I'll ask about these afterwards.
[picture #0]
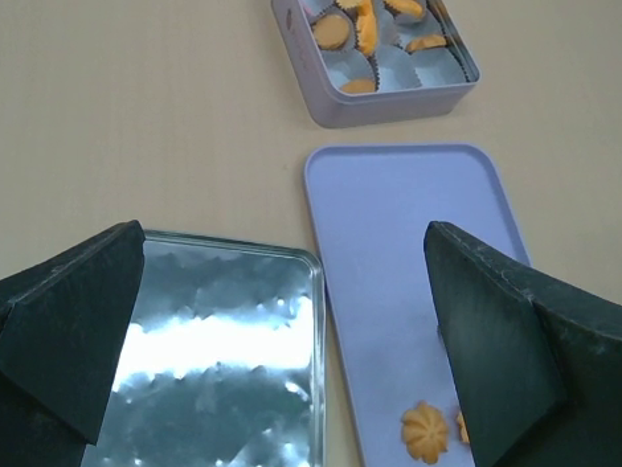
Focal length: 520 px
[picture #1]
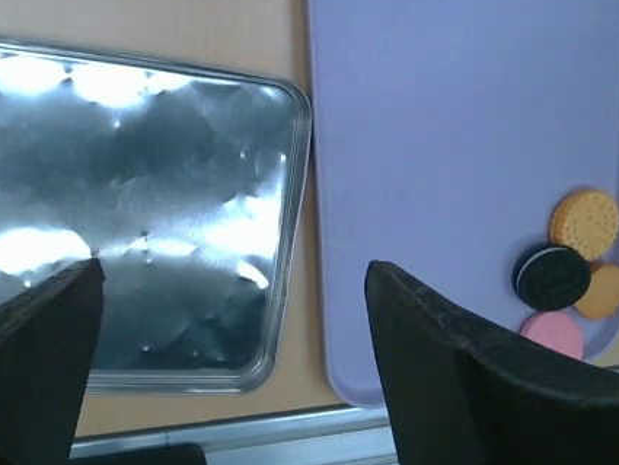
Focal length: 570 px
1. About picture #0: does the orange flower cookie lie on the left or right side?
right
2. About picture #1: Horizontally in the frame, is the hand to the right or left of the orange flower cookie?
left
